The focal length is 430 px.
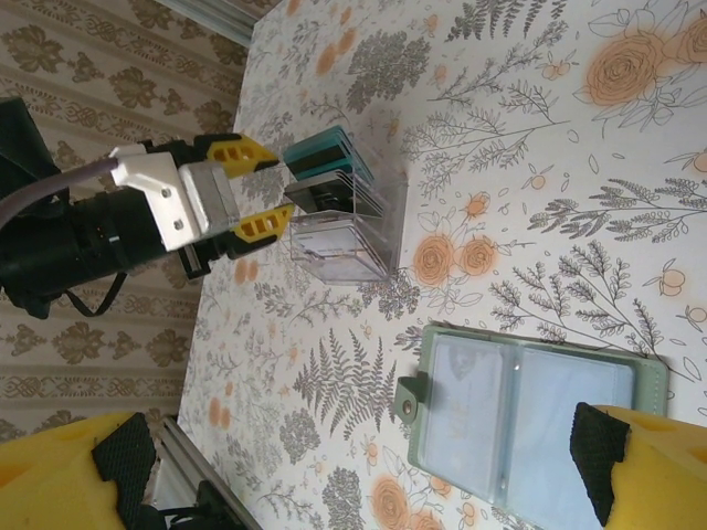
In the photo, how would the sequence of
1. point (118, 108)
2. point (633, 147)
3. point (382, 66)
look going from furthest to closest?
1. point (118, 108)
2. point (382, 66)
3. point (633, 147)

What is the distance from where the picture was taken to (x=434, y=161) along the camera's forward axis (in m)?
0.358

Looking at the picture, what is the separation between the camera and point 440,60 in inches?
14.68

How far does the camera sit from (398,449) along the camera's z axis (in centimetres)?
33.6

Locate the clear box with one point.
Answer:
(354, 264)

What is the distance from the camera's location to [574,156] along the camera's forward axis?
265 mm

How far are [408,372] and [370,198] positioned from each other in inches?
5.67

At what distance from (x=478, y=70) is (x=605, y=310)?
0.209m

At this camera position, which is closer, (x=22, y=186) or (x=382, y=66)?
(x=22, y=186)

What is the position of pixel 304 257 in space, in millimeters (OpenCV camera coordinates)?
(-50, -7, 412)

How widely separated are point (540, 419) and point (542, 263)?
93 mm

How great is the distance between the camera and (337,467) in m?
0.388

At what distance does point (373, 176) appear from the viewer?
359mm

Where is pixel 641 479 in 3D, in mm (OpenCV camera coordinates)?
(49, 37, 73)

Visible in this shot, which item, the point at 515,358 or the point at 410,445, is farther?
the point at 410,445

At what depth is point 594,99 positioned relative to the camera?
26.2cm

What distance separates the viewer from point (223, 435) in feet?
1.887

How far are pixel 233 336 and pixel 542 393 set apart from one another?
0.453 meters
